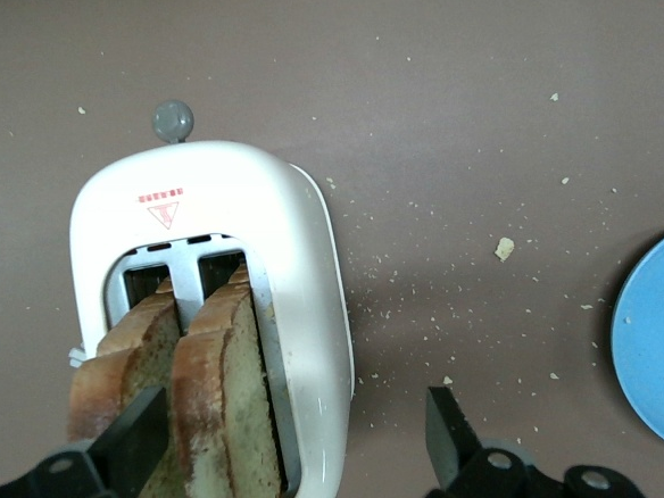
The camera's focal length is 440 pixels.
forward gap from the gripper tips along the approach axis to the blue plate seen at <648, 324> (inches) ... 7.6
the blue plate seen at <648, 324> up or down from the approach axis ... down
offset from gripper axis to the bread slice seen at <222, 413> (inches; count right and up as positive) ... [-1.2, -0.3]
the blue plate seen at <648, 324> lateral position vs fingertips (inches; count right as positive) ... 10.8
